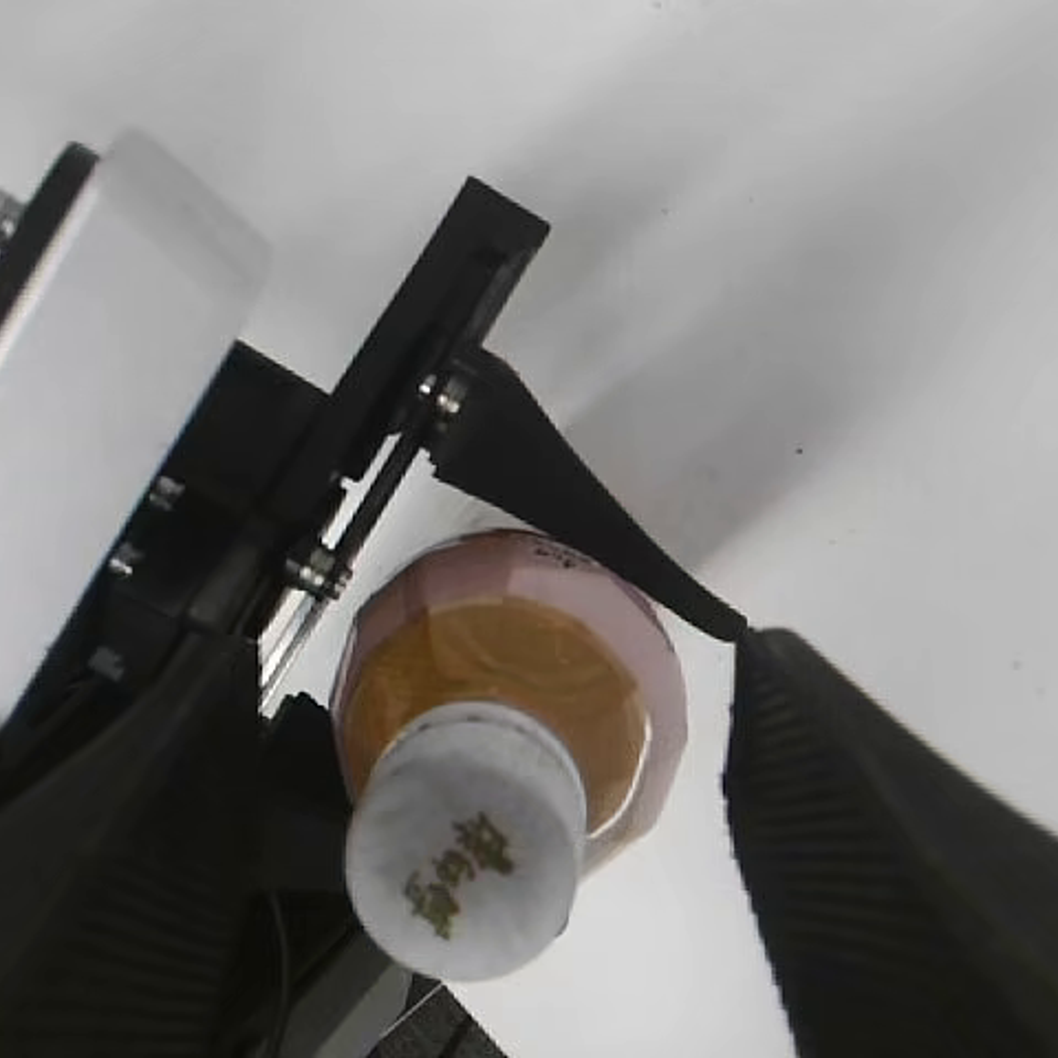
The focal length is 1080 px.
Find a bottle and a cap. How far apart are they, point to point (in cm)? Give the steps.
Bottle: pixel (549, 772), depth ≈ 13.7 cm
Cap: pixel (466, 843), depth ≈ 13.3 cm
Difference across the image ≈ 1.3 cm
Depth difference = 13.7 - 13.3 = 0.4 cm
Distance = √(difference across the image² + depth difference²) = √(1.3² + 0.4²) = 1.4 cm
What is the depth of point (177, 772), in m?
0.092
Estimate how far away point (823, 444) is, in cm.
33.7
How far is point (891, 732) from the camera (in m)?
0.095
